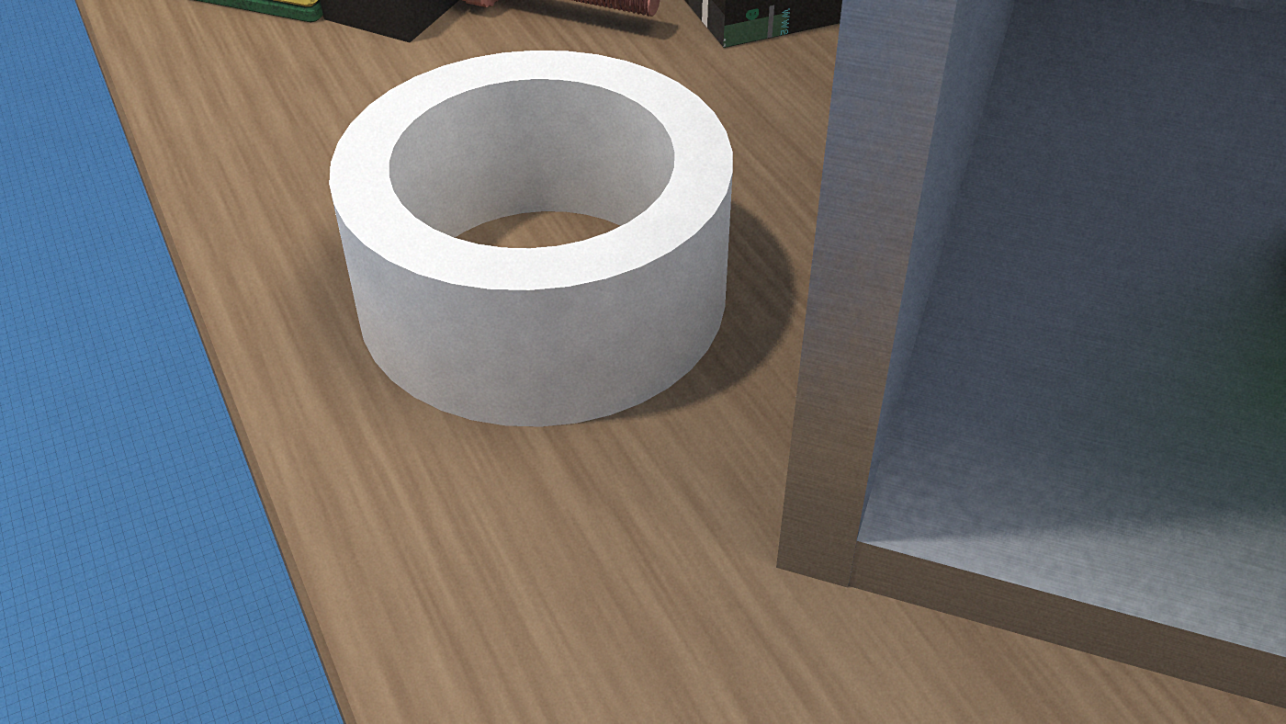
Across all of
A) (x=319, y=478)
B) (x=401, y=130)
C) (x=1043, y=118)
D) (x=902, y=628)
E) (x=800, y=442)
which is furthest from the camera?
(x=1043, y=118)

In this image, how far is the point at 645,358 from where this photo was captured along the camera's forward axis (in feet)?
1.094

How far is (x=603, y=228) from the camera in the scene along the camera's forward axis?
397mm

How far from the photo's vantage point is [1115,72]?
1.401 feet

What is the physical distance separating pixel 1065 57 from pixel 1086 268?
111mm

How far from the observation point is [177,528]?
42.88 inches

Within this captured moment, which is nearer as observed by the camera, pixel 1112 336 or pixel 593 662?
pixel 593 662

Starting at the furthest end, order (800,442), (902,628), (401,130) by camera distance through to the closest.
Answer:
1. (401,130)
2. (902,628)
3. (800,442)

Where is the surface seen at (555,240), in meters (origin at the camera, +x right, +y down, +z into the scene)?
(-0.027, -0.037, 0.393)

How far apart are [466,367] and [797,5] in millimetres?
220

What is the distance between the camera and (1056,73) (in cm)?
42.7

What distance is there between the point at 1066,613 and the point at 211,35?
0.367m

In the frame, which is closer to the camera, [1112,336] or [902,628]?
[902,628]

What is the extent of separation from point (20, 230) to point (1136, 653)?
1.355 meters

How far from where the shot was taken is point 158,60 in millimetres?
467

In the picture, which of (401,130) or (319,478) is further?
(401,130)

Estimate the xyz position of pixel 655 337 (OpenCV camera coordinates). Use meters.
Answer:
(0.003, -0.006, 0.331)

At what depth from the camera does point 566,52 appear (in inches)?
14.93

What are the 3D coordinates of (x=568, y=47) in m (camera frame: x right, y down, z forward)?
(-0.028, -0.116, 0.472)

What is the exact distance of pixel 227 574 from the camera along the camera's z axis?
1055 mm

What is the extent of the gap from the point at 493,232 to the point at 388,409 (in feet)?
0.254

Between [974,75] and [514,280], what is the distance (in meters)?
0.118

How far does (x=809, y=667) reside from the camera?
0.286m
